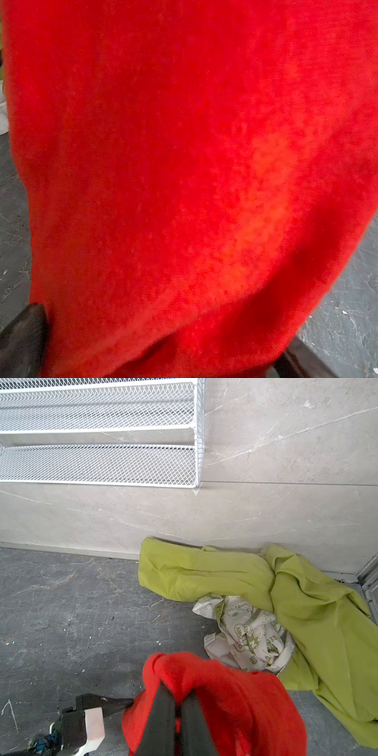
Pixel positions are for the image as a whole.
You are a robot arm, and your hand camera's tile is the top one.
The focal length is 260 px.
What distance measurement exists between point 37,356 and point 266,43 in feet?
0.312

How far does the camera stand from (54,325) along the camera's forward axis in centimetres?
7.1

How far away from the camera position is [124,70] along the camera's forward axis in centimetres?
5.0

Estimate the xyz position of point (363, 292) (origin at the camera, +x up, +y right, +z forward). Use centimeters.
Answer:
(-7.3, 13.1, 22.9)

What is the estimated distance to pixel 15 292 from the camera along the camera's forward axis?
161 millimetres

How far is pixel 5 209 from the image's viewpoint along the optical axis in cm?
19.7

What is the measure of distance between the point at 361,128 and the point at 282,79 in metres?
0.020

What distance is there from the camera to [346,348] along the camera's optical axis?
0.648 ft

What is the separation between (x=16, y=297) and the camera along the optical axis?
0.159 meters

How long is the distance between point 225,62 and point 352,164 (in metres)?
0.033

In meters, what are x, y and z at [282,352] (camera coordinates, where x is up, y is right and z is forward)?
(-0.036, 0.021, 0.068)

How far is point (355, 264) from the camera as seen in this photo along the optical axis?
9.64 inches

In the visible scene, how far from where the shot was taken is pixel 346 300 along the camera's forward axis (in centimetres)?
22.1

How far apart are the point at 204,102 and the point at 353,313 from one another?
8.85 inches

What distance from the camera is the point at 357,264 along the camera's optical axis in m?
0.246

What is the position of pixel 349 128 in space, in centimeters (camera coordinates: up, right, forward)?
(1.1, 3.0, 5.6)
